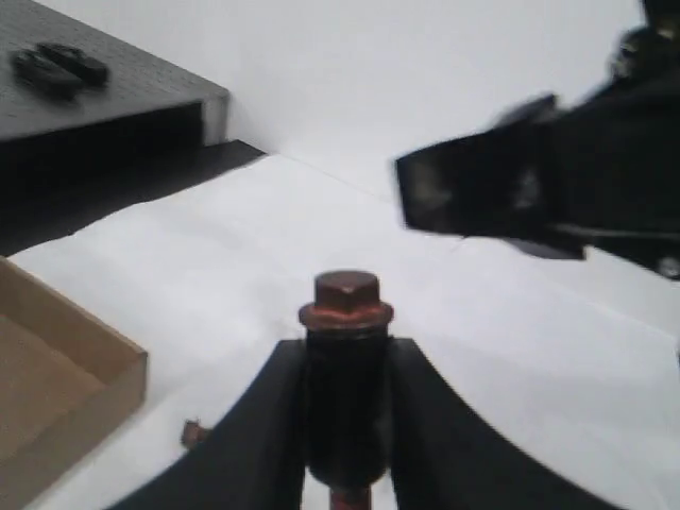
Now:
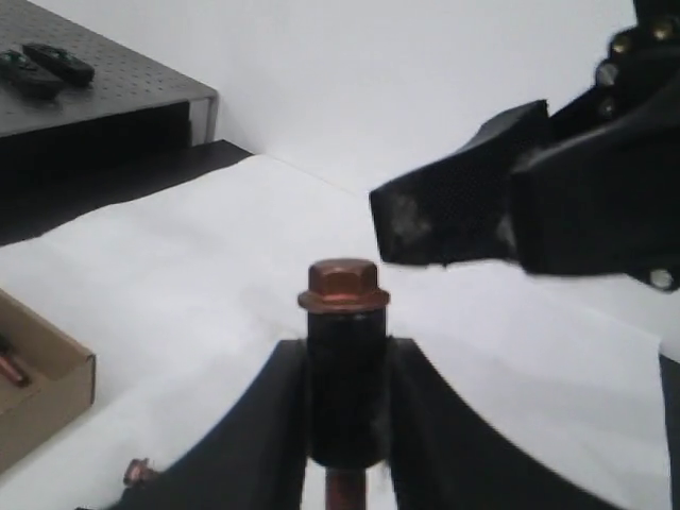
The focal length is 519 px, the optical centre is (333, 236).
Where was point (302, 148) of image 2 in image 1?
[315, 147]
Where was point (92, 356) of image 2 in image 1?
[145, 353]
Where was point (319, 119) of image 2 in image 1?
[333, 119]
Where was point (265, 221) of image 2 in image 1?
[285, 219]
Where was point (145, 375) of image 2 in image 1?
[189, 370]
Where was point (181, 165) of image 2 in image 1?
[197, 164]
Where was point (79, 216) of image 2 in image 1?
[105, 215]
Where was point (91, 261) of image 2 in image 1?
[124, 260]
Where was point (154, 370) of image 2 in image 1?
[197, 365]
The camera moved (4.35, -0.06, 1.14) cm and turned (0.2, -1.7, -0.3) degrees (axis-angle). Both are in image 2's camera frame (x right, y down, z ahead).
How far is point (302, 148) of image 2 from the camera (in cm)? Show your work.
In image 1: (315, 147)
Lens distortion: small
With the camera's turn undone = (315, 147) rotated by (-0.2, 1.7, 0.3) degrees = (331, 149)
Shift in x = 331 - 302 = 29 px
Pixels from centre = 331 - 333 = -2 px
Depth = (focal length · move right - pixels from centre · move ahead) / shift = (519 · 4.35 - (-2) · 1.14) / 29 = (2257.65 - (-2.28)) / 29 = 2259.93 / 29 = 77.9 cm
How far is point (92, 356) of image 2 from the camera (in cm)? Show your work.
In image 1: (145, 353)
Lens distortion: small
With the camera's turn undone = (145, 353) rotated by (-0.2, 1.7, 0.3) degrees = (161, 353)
Shift in x = 161 - 92 = 69 px
Pixels from centre = 161 - 333 = -172 px
Depth = (focal length · move right - pixels from centre · move ahead) / shift = (519 · 4.35 - (-172) · 1.14) / 69 = (2257.65 - (-196.08)) / 69 = 2453.73 / 69 = 35.6 cm
